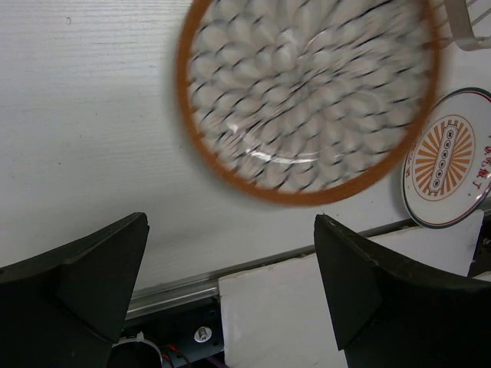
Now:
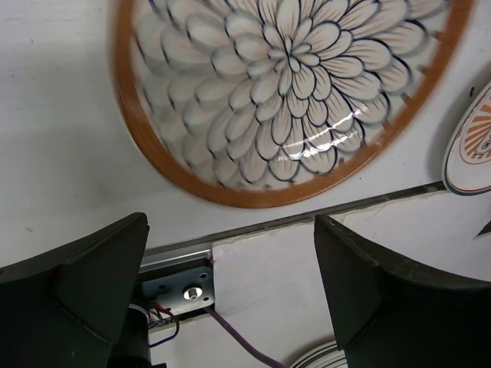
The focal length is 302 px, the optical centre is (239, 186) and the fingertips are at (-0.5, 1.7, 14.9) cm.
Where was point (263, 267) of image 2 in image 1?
[267, 308]
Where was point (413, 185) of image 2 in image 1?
[386, 222]
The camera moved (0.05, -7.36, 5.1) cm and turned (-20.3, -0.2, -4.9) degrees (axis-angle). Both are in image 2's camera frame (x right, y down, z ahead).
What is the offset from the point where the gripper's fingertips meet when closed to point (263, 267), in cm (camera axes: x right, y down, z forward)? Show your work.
Same point in image 1: (267, 308)
Lens distortion: small
Without the rotation = (267, 308) rotated by (20.3, 0.2, 4.9) degrees = (261, 197)
Shift in y = 197 - 267 = -70 px
Pixels from centre = 197 - 186 = 11 px
Depth = (focal length · move down - pixels from centre · move ahead) / shift = (302 · (-7.36) - 11 · 5.1) / (-70) = (-2222.72 - 56.1) / (-70) = -2278.82 / (-70) = 32.6 cm
Right of the camera = (x - centre x) · depth / focal length = (263 - 239) · 32.6 / 302 = 2.6 cm
Down from the camera = (y - centre y) · depth / focal length = (267 - 186) · 32.6 / 302 = 8.7 cm
From the fingertips = (right, down, depth) - fingertips = (2.6, 8.7, 32.6) - (-0.5, 1.7, 14.9) = (3.1, 7.0, 17.7) cm
Is that point where the fingertips would close? no
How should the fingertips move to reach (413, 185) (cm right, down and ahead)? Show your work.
Same point in image 1: (386, 222)
Lens distortion: small
Without the rotation = (386, 222) rotated by (20.3, 0.2, 4.9) degrees = (390, 127)
Shift in y = 127 - 185 = -58 px
Pixels from centre = 127 - 186 = -59 px
Depth = (focal length · move down - pixels from centre · move ahead) / shift = (302 · (-7.36) - (-59) · 5.1) / (-58) = (-2222.72 - (-300.9)) / (-58) = -1921.82 / (-58) = 33.1 cm
Right of the camera ≈ 19.3 cm
Down from the camera ≈ -0.2 cm
From the fingertips = (right, down, depth) - fingertips = (19.3, -0.2, 33.1) - (-0.5, 1.7, 14.9) = (19.8, -1.9, 18.2) cm
Is that point where the fingertips would close? no
